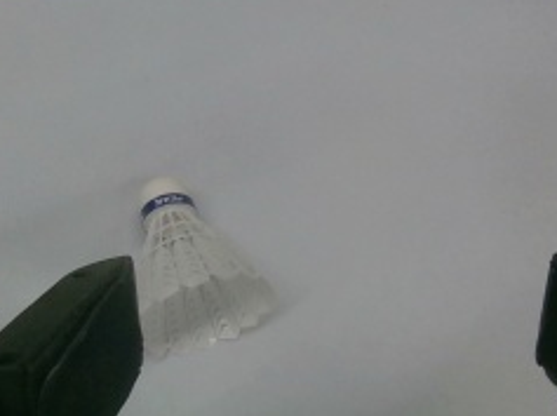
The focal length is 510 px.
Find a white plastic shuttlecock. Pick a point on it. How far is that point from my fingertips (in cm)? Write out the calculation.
Where the fingertips would meet: at (335, 280), depth ≈ 11.2 cm
White plastic shuttlecock: at (186, 316), depth ≈ 24.2 cm
Forward = object depth - fingertip depth = 24.2 - 11.2 = 13.0 cm
Right of the fingertips ≈ -5.8 cm
Down from the fingertips ≈ 2.5 cm
Total distance = √(forward² + right² + down²) = √(13.0² + (-5.8)² + 2.5²) = 14.5 cm
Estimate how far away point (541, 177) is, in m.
0.32
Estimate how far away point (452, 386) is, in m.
0.26
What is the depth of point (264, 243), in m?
0.26
